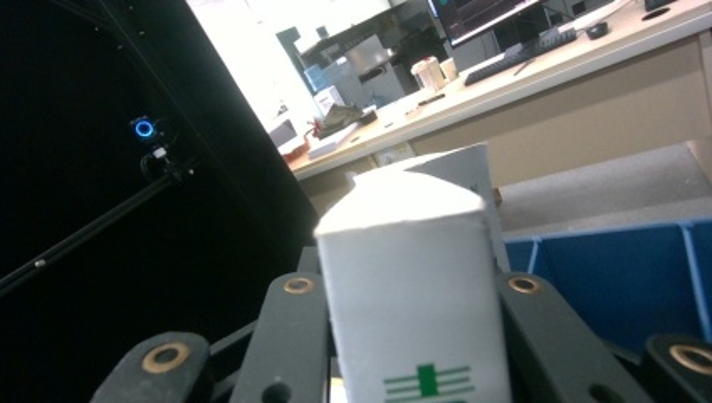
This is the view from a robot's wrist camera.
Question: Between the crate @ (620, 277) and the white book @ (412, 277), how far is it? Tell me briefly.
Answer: Straight-line distance, the white book @ (412, 277) to the crate @ (620, 277): 0.8 ft.

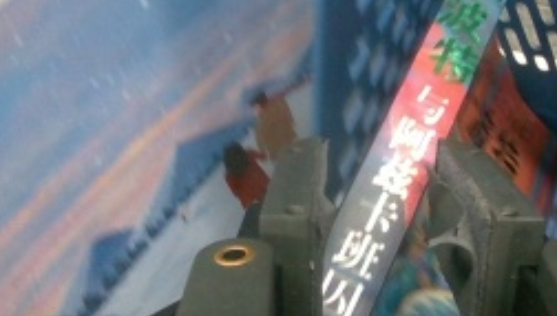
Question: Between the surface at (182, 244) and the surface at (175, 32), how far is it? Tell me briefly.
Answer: Straight-line distance, the surface at (175, 32) to the surface at (182, 244): 0.3 ft.

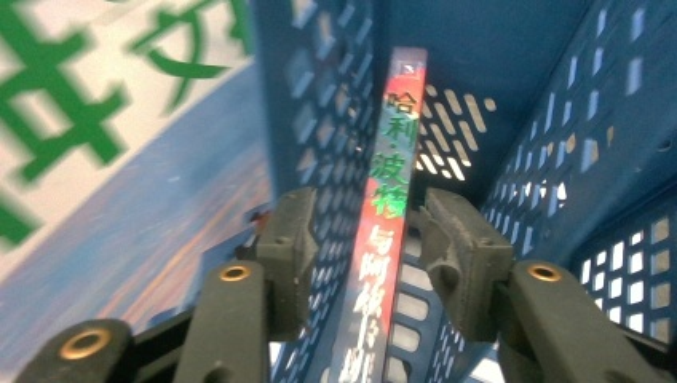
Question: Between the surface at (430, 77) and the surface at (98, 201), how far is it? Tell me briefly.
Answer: Straight-line distance, the surface at (98, 201) to the surface at (430, 77): 0.5 ft.

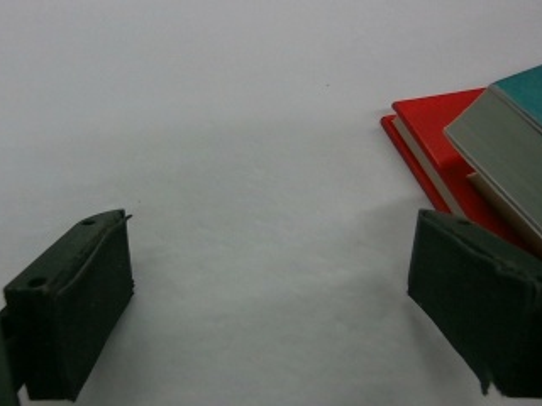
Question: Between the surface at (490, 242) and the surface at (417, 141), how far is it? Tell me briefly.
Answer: Straight-line distance, the surface at (417, 141) to the surface at (490, 242): 0.2 ft.

